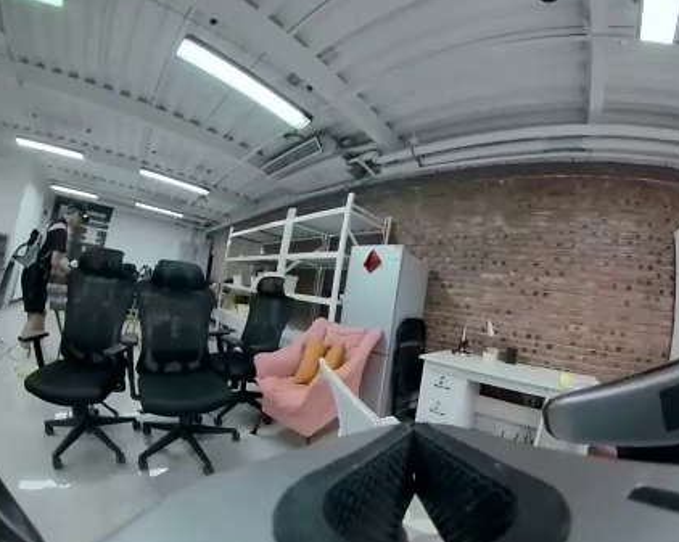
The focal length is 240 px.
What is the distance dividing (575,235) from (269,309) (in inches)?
105.06

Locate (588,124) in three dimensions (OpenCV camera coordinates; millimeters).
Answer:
(1680, -1169, 1042)

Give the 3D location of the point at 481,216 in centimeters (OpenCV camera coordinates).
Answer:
(126.4, -53.6, 193.9)

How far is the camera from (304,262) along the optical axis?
2989 millimetres

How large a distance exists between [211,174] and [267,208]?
1233 mm

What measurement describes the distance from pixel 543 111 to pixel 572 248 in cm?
126.1

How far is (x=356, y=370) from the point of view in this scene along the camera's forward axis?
1.530 meters

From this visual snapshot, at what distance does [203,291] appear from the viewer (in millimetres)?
1674

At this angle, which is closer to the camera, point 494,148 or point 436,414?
point 436,414

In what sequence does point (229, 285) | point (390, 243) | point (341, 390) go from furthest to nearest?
point (229, 285)
point (390, 243)
point (341, 390)

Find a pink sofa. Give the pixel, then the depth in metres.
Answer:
(292, 401), 1.323 metres

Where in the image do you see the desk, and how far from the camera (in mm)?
(507, 377), 1096 mm

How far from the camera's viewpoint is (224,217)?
6.060m

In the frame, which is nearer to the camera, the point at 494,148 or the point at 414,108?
the point at 494,148

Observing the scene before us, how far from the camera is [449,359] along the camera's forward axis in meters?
1.502

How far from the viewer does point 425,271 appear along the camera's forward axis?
6.864 feet

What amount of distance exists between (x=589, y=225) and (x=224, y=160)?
4.712 m

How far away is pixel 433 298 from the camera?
83.97 inches

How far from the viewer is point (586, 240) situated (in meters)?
1.250
